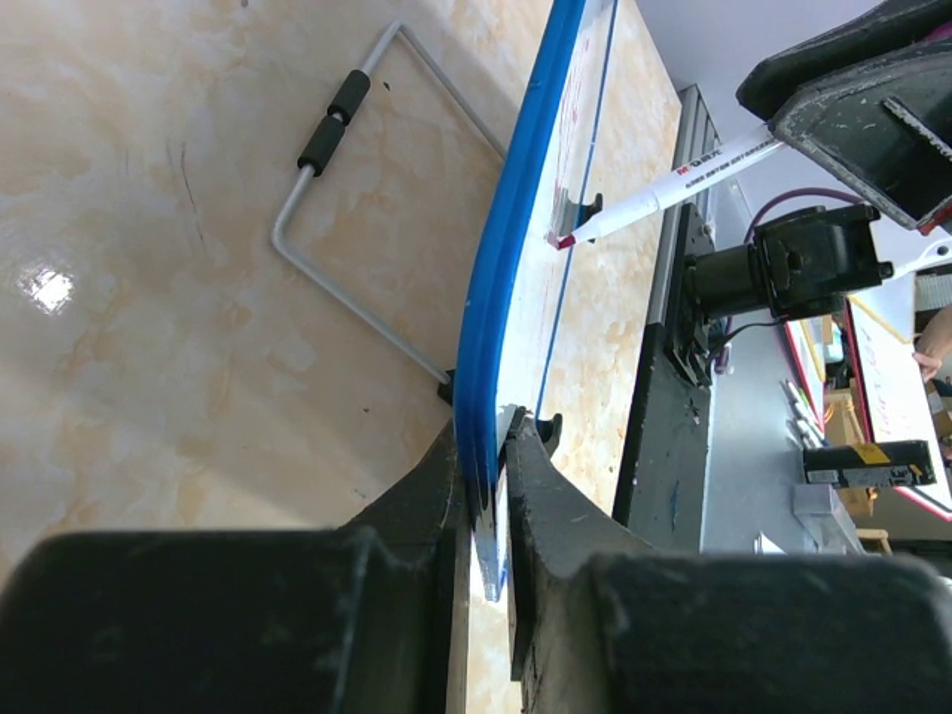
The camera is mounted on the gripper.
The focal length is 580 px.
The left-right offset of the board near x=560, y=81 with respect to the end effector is 1 cm to the right.
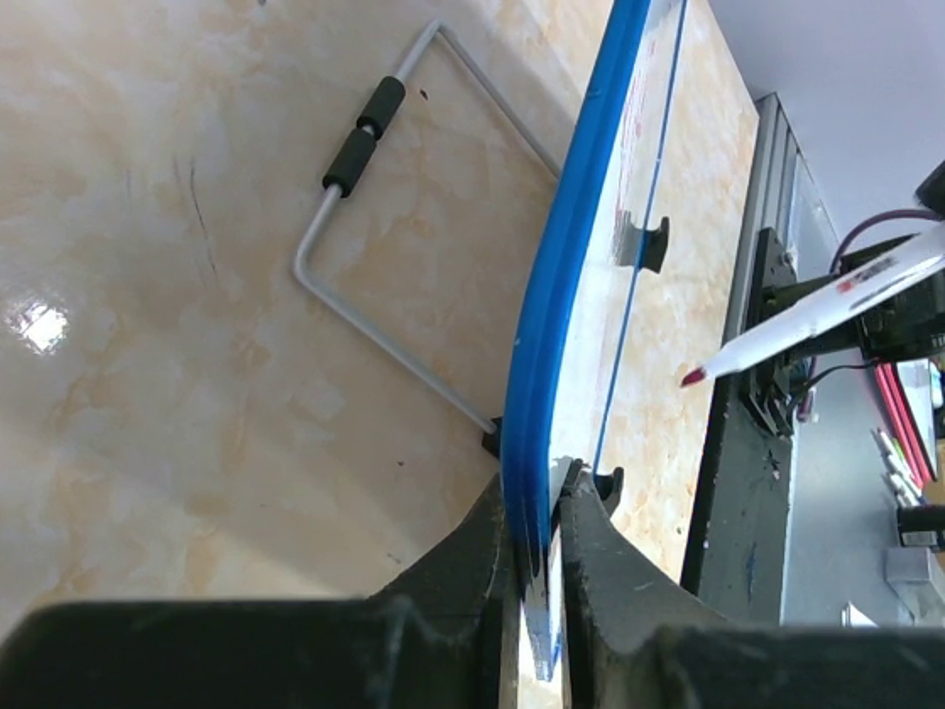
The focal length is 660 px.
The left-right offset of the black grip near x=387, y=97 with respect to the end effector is 6 cm to the left.
